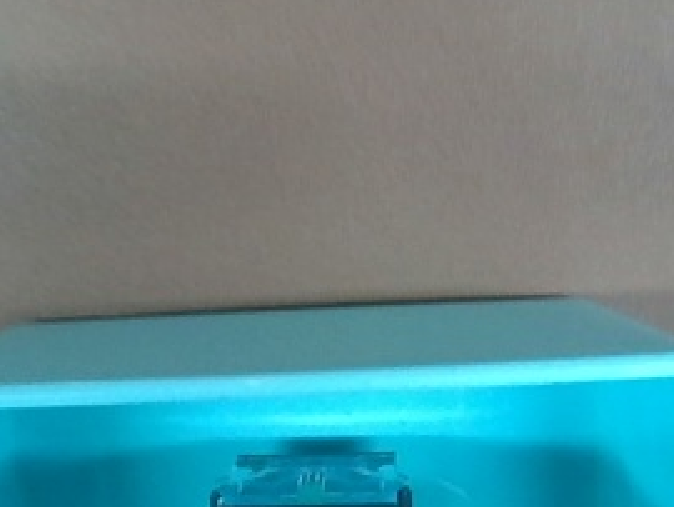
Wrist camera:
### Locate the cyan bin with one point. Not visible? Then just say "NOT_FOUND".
x=255, y=433

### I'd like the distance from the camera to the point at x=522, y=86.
7.7 inches

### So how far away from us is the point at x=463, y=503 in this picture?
8.3 inches

